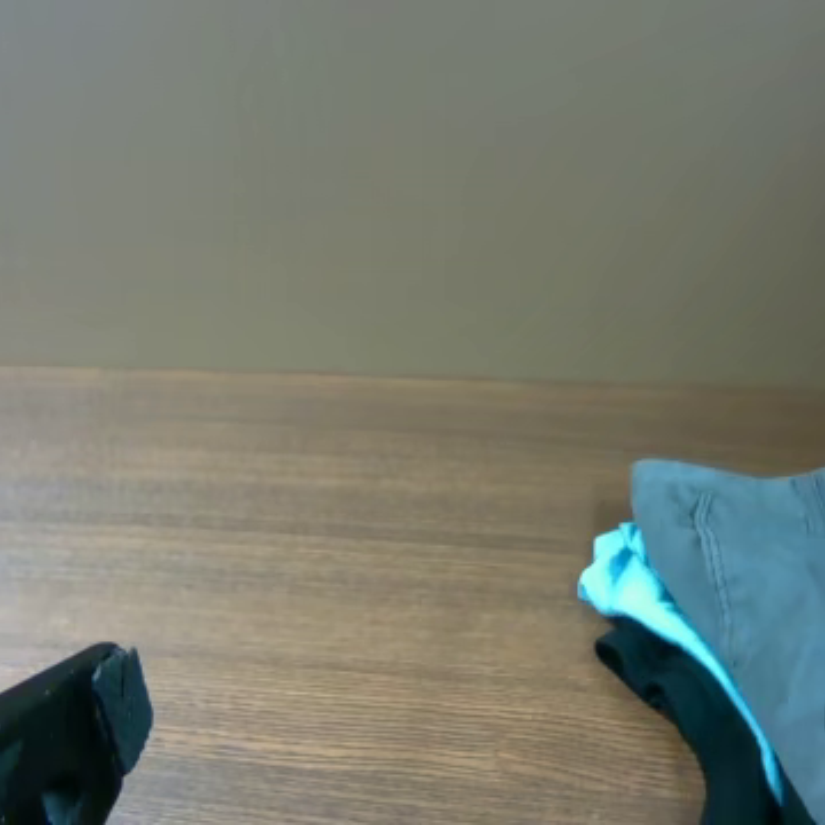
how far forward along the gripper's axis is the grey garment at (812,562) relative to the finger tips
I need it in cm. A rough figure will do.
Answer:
Around 21 centimetres.
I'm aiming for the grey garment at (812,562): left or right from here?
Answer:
Right.
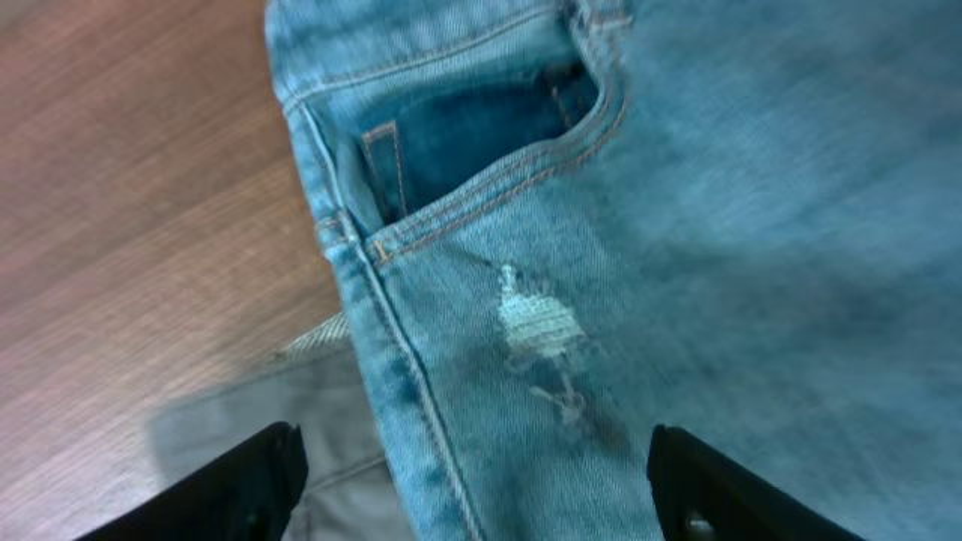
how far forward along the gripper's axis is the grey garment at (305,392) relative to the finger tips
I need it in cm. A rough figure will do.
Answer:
Around 4 centimetres.
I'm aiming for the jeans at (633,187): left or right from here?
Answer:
Right.
